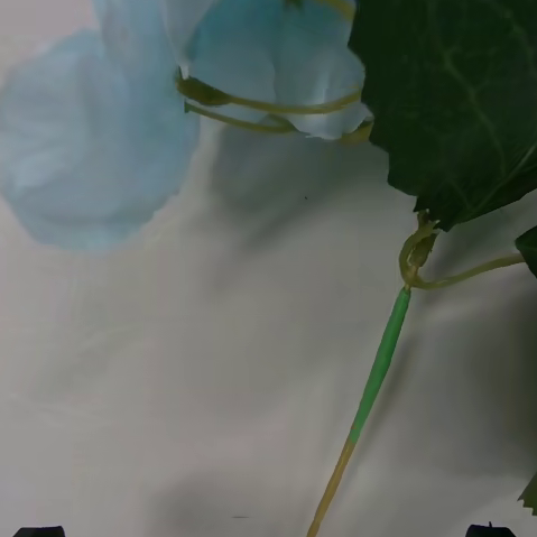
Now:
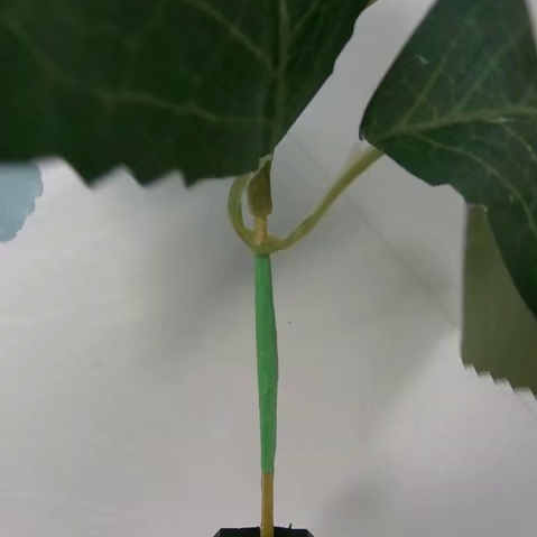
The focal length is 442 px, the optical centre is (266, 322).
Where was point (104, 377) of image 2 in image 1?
[74, 259]
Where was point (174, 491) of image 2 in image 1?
[151, 400]
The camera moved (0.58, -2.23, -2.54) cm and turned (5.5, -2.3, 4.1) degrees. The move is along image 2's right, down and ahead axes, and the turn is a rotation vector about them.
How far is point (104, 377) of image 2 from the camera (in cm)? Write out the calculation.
In image 1: (74, 259)
Lens distortion: small
With the camera's turn undone = (74, 259) rotated by (-5.5, 2.3, -4.1) degrees = (94, 315)
Shift in y = 315 - 377 = -62 px
Pixels from centre = 315 - 322 = -7 px
Depth = (focal length · move down - pixels from centre · move ahead) / shift = (442 · (-2.23) - (-7) · (-2.54)) / (-62) = (-985.66 - 17.78) / (-62) = -1003.44 / (-62) = 16.2 cm
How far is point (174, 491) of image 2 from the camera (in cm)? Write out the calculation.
In image 1: (151, 400)
Lens distortion: small
With the camera's turn undone = (151, 400) rotated by (-5.5, 2.3, -4.1) degrees = (175, 451)
Shift in y = 451 - 491 = -40 px
Pixels from centre = 451 - 322 = 129 px
Depth = (focal length · move down - pixels from centre · move ahead) / shift = (442 · (-2.23) - 129 · (-2.54)) / (-40) = (-985.66 - (-327.66)) / (-40) = -658 / (-40) = 16.4 cm
